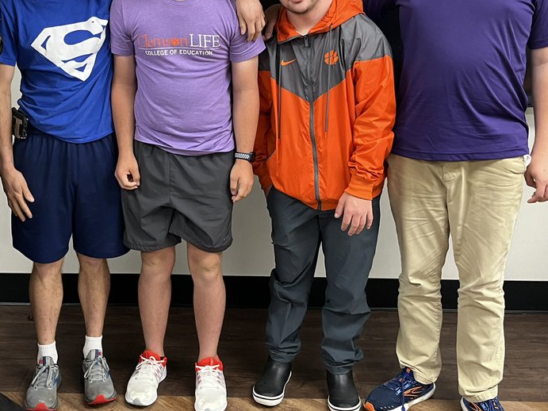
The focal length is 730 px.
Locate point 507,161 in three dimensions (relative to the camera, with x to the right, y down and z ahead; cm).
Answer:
(68, -13, 220)

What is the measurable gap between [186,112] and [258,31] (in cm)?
32

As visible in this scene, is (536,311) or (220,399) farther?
(536,311)

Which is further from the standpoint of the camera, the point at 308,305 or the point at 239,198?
the point at 308,305

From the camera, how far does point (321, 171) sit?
2.23 metres

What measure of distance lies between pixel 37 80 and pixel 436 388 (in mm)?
1681

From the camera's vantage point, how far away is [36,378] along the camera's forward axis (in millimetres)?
2341

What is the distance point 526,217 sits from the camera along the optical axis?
3.22 meters

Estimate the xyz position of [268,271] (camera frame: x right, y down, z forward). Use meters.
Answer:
(-0.03, 0.29, 3.22)

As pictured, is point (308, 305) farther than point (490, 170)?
Yes

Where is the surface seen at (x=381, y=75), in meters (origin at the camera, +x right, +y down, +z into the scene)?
(0.31, -0.38, 2.15)

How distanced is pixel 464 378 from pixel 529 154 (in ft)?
2.38

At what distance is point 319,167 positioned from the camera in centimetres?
222

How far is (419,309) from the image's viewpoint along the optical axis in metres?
2.40

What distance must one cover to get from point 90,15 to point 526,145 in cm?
137

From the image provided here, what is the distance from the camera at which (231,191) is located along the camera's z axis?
2.28 m

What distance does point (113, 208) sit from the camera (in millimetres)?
2306

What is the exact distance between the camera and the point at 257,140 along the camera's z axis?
2.36 metres

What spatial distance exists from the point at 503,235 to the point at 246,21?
38.9 inches

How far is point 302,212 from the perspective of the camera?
2.31 meters
